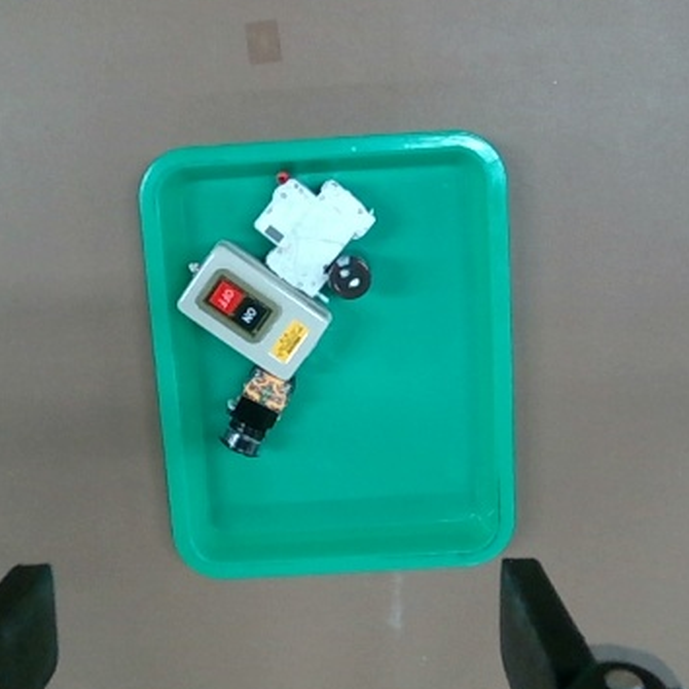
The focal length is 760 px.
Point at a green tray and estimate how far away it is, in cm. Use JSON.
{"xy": [382, 471], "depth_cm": 60.0}
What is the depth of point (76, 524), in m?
0.61
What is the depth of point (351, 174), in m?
0.56
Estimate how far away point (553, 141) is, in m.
0.56
